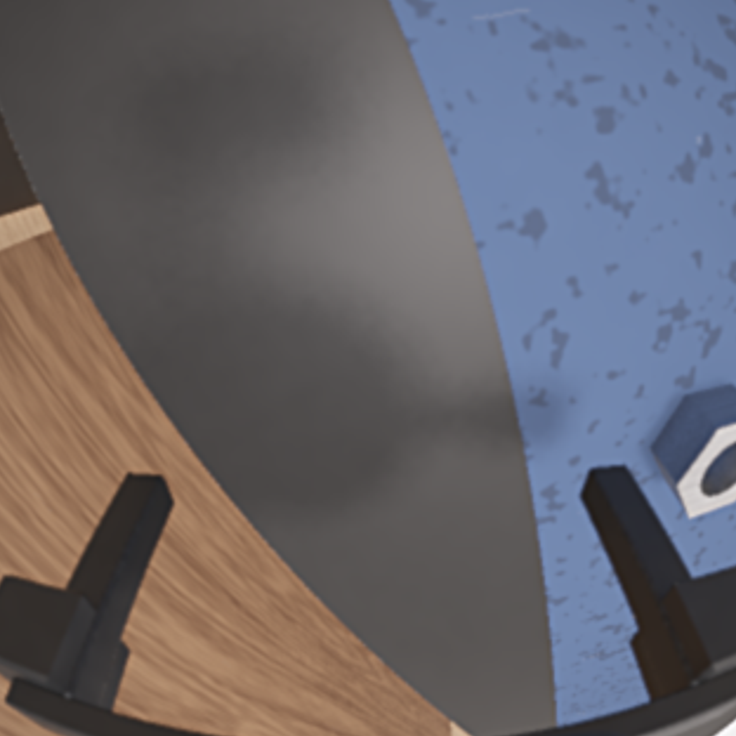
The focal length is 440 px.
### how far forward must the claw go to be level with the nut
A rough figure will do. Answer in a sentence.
The remaining forward travel before the fingers are even with the nut is 1 centimetre.

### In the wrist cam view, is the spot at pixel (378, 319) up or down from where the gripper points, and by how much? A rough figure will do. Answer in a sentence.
The vertical component of the spot at pixel (378, 319)'s offset from the gripper axis, in the wrist image, is 3 centimetres up.

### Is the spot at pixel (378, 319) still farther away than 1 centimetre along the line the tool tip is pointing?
Yes

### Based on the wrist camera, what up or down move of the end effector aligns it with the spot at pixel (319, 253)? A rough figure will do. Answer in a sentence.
In the end effector frame, the vertical misalignment between the approach axis and the spot at pixel (319, 253) is 5 centimetres up.

